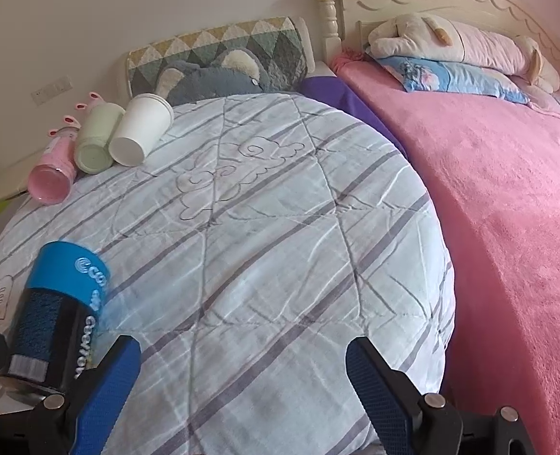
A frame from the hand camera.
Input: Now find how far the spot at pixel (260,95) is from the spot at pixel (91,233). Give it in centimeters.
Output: Roughly 34.0 cm in a straight line.
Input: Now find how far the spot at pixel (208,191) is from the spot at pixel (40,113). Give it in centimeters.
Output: Roughly 154.2 cm in a straight line.
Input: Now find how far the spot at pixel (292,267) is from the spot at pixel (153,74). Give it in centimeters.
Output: Roughly 106.0 cm in a straight line.
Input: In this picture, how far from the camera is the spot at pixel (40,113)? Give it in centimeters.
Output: 111.5 cm from the camera.
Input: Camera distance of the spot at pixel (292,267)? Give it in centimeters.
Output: It's 20.7 cm away.
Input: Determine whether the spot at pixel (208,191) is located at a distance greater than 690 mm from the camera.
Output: No
